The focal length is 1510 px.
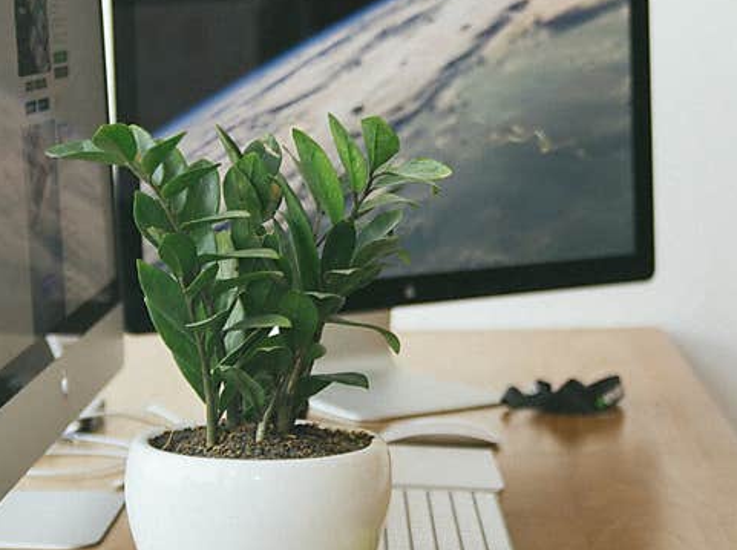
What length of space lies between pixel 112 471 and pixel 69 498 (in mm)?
83

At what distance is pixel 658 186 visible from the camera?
1.95 m

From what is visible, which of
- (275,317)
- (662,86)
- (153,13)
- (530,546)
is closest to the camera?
(275,317)

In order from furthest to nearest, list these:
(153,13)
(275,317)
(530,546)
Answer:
(153,13) > (530,546) > (275,317)

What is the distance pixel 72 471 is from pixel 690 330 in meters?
0.96

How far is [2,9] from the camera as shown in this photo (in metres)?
1.02

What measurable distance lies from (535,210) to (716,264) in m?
0.55

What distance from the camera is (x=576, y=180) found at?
151cm

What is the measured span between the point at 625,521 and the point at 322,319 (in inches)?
15.0

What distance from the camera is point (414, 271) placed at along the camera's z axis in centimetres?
146

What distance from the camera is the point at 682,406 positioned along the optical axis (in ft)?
5.02

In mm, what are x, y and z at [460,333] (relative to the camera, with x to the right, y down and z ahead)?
(118, 74, 1935)

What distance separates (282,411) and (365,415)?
56 centimetres

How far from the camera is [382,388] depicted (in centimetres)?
155

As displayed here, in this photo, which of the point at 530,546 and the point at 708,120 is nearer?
the point at 530,546

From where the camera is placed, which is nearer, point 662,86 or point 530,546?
point 530,546

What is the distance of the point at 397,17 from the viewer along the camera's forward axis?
56.0 inches

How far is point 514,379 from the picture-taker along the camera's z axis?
5.47 ft

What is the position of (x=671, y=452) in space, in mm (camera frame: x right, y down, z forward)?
(273, 160, 1358)

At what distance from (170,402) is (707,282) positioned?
0.78 m

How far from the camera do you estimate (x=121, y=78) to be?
4.40 feet

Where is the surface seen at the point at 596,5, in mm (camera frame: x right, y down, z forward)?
(229, -270, 1501)

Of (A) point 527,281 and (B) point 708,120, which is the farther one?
(B) point 708,120
